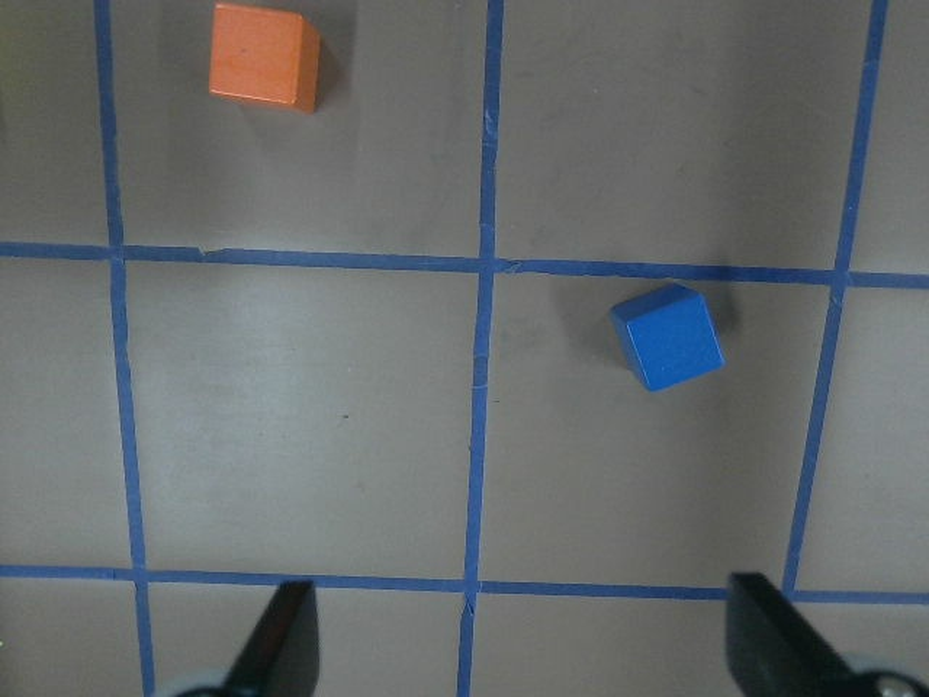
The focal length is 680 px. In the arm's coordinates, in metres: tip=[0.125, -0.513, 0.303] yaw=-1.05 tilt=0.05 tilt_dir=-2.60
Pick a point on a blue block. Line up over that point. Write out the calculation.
Blue block: at (665, 337)
Going straight down, the gripper lands at: (485, 361)
Error right in the picture ≈ 0.108 m
Error up in the picture ≈ 0.021 m
Picture right, in the arm's axes = (cos(yaw), sin(yaw)) = (cos(-1.05), sin(-1.05)) = (0.498, -0.867)
Picture up, in the arm's axes = (-sin(yaw), cos(yaw)) = (0.867, 0.498)
Move = error right * picture right + error up * picture up = 0.108 * (0.498, -0.867) + 0.021 * (0.867, 0.498) = (0.072, -0.083) m
Goal = tip + move = (0.125, -0.513) + (0.072, -0.083) = (0.197, -0.596) m
Distance to move = sqrt(0.072^2 + (-0.083)^2) = 0.110 m
Lined up before moving (within 0.02 m)? 0.110 >= 0.02, so no
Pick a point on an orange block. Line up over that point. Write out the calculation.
Orange block: at (263, 55)
Going straight down, the gripper lands at: (485, 361)
Error right in the picture ≈ -0.122 m
Error up in the picture ≈ 0.185 m
Picture right, in the arm's axes = (cos(yaw), sin(yaw)) = (cos(-1.05), sin(-1.05)) = (0.498, -0.867)
Picture up, in the arm's axes = (-sin(yaw), cos(yaw)) = (0.867, 0.498)
Move = error right * picture right + error up * picture up = -0.122 * (0.498, -0.867) + 0.185 * (0.867, 0.498) = (0.100, 0.198) m
Goal = tip + move = (0.125, -0.513) + (0.100, 0.198) = (0.225, -0.315) m
Distance to move = sqrt(0.100^2 + 0.198^2) = 0.222 m
Lined up before moving (within 0.02 m)? 0.222 >= 0.02, so no
